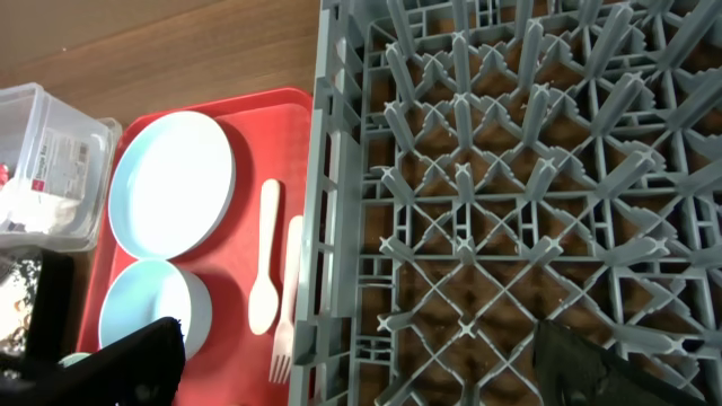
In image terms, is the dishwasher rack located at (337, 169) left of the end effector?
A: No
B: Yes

B

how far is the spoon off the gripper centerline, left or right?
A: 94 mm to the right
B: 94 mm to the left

B

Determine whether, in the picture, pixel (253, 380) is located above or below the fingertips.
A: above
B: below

B

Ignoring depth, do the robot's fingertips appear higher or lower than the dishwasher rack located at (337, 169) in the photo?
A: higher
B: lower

B

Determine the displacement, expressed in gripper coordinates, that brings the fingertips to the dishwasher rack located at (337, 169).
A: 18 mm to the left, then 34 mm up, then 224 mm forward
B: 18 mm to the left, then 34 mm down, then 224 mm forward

B

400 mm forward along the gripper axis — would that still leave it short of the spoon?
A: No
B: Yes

A

